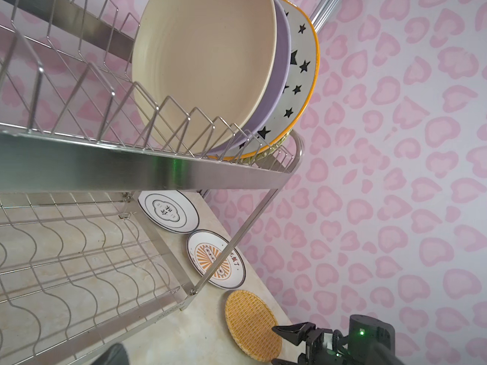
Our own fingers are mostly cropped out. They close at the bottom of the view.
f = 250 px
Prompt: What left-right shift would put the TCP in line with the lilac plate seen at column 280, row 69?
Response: Right: 42 mm

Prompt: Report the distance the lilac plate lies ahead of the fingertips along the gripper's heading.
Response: Around 244 mm

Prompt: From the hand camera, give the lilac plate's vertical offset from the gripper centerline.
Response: Up: 99 mm

